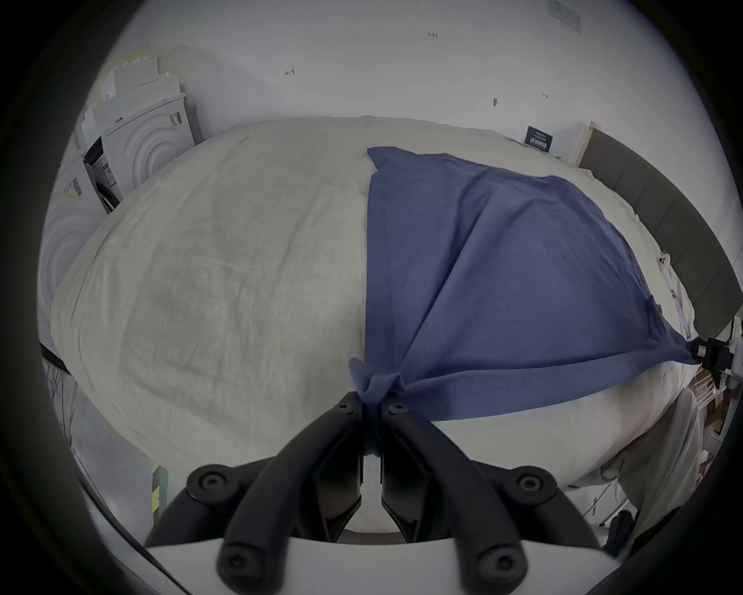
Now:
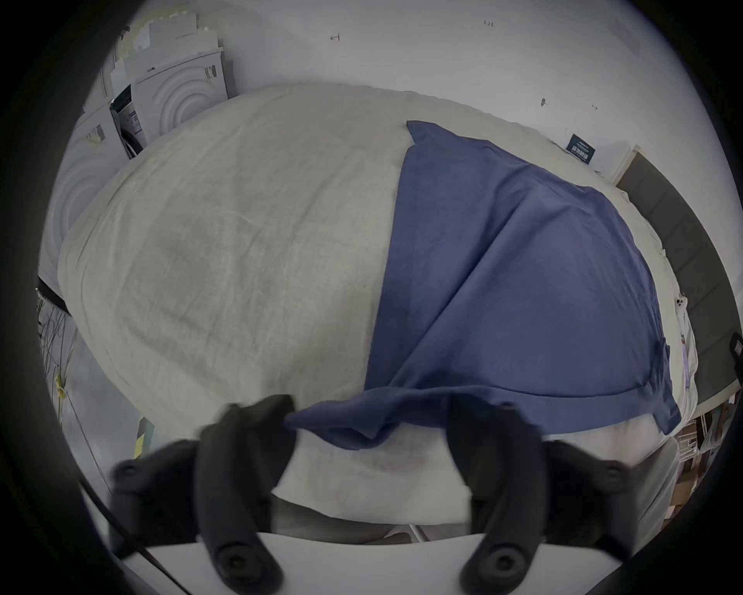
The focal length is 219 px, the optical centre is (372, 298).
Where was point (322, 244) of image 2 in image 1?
[306, 281]
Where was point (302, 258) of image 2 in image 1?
[290, 297]
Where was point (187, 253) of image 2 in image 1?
[180, 304]
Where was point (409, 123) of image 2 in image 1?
[370, 151]
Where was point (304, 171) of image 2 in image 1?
[279, 213]
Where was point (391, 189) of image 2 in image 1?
[361, 219]
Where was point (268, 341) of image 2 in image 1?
[271, 377]
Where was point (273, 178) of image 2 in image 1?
[251, 224]
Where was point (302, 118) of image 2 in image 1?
[269, 160]
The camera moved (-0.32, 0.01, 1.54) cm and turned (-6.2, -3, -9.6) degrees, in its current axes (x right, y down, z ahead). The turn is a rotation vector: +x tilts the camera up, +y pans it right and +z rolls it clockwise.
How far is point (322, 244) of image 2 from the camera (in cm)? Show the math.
In image 1: (306, 281)
Lens distortion: small
Corrected for the turn = (306, 281) rotated by (6.2, 3, 9.6) degrees = (323, 247)
Parallax in y = 247 - 244 = 3 px, too small to triangulate
Estimated depth ≈ 17.2 cm
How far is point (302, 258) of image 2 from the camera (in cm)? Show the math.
In image 1: (290, 297)
Lens distortion: small
Corrected for the turn = (290, 297) rotated by (6.2, 3, 9.6) degrees = (305, 261)
Parallax in x = 305 - 302 = 3 px, too small to triangulate
Estimated depth ≈ 16.4 cm
